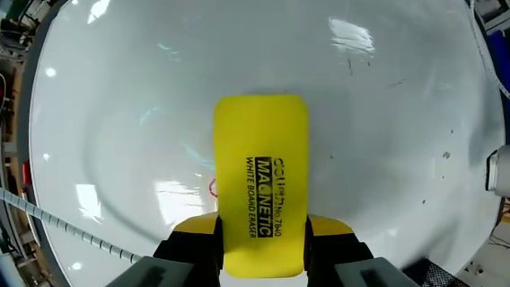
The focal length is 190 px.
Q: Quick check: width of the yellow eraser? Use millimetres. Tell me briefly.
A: About 44 millimetres across.
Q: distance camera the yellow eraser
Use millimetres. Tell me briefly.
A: Roughly 90 millimetres from the viewpoint.
